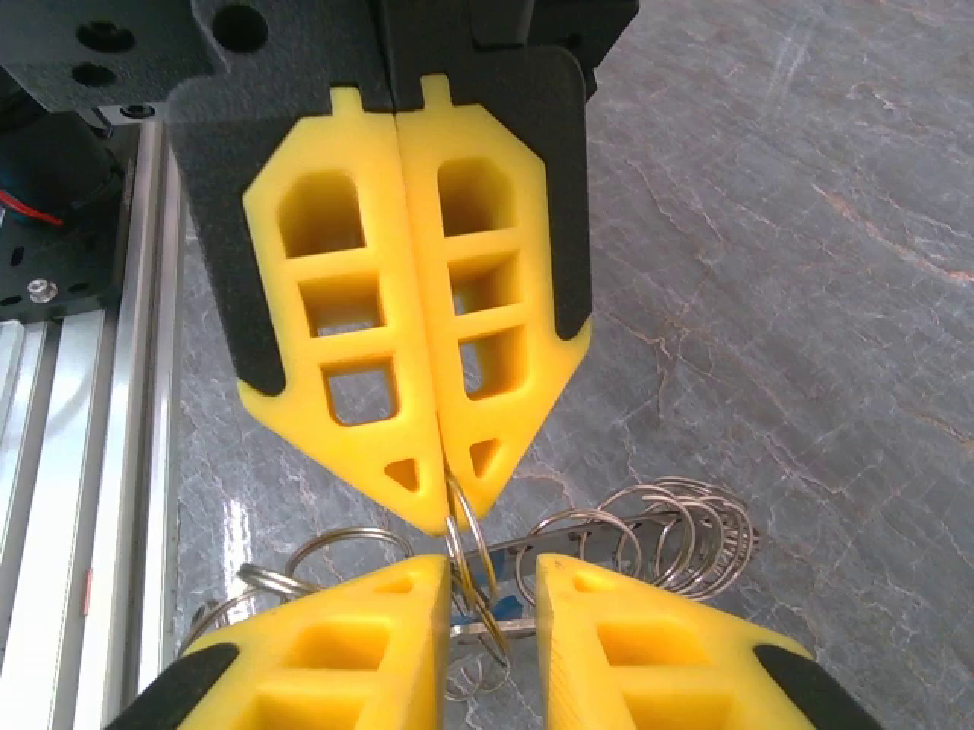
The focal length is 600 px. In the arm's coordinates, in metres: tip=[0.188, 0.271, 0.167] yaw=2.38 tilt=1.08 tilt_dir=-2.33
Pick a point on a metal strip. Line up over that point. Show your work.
Metal strip: at (107, 645)
Spot straight below the gripper: (500, 697)
Offset right in the picture: about -0.153 m
Offset up in the picture: about 0.018 m
Picture right, in the arm's axes = (cos(yaw), sin(yaw)) = (cos(2.38), sin(2.38)) = (-0.724, 0.690)
Picture up, in the arm's axes = (-sin(yaw), cos(yaw)) = (-0.690, -0.724)
Move = offset right * picture right + offset up * picture up = -0.153 * (-0.724, 0.690) + 0.018 * (-0.690, -0.724) = (0.098, -0.119) m
Goal = tip + move = (0.188, 0.271) + (0.098, -0.119) = (0.286, 0.152) m
Length of the move = sqrt(0.098^2 + (-0.119)^2) = 0.154 m
Already lined up (within 0.02 m)? 0.154 >= 0.02, so no
